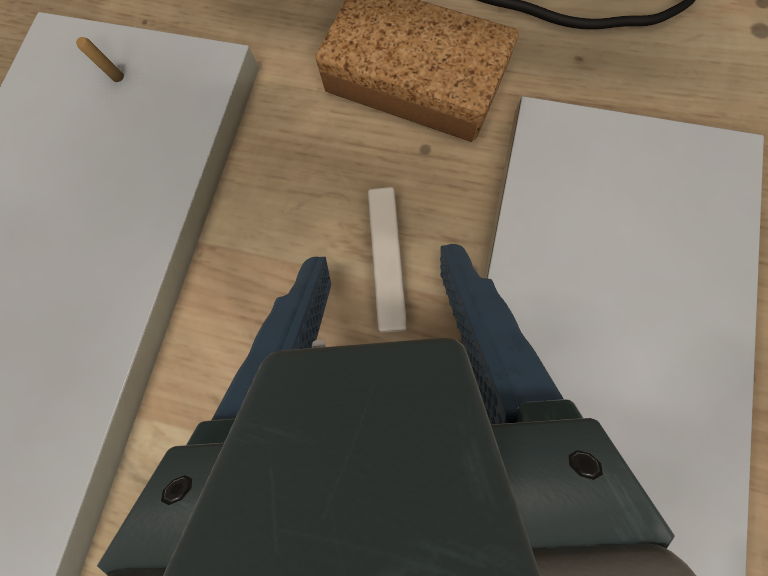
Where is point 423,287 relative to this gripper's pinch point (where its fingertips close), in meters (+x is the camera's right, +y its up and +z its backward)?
(0.024, -0.011, -0.033)

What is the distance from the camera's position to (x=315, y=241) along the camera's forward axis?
211mm

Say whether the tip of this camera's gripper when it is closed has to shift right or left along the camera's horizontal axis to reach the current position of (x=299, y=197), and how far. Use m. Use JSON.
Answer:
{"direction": "left", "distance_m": 0.055}

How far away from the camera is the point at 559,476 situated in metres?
0.05

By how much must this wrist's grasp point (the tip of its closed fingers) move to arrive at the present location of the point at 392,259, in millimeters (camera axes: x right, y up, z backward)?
(5, 5, -21)

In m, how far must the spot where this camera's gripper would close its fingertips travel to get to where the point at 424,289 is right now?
0.04

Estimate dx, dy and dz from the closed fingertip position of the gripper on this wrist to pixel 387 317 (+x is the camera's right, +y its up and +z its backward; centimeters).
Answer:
(0.2, -2.7, -1.5)

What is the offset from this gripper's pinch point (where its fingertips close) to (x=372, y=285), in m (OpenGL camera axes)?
(-0.007, -0.010, -0.035)

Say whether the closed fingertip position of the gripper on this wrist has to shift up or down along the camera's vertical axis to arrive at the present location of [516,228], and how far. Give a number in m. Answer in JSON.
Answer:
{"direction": "up", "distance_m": 0.023}

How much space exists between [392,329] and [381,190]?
82 mm

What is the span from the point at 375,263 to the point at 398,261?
0.51 inches

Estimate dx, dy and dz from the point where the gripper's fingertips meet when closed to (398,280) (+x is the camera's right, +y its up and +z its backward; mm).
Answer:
(8, -7, -19)

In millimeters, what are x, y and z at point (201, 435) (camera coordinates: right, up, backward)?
(-41, -33, -75)

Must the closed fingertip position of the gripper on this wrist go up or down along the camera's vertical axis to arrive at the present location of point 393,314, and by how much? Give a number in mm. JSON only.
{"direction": "down", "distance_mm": 26}

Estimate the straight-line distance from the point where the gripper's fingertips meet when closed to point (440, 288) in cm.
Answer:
4.8

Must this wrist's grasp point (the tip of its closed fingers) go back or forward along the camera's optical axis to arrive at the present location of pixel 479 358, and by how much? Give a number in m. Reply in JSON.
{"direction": "back", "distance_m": 0.071}

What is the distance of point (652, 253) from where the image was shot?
0.18 metres

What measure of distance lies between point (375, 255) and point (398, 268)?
1.5 centimetres

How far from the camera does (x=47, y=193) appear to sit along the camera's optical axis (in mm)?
208

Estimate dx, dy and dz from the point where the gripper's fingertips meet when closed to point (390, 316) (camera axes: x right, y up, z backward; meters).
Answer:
(0.003, -0.027, -0.015)
